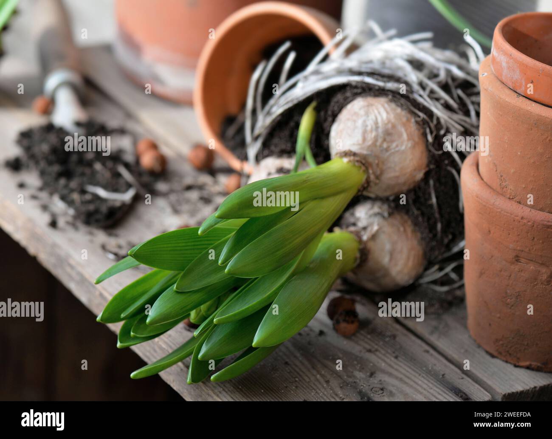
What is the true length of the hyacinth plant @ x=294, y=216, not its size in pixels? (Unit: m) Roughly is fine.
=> 0.25 m
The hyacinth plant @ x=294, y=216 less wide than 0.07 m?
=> no
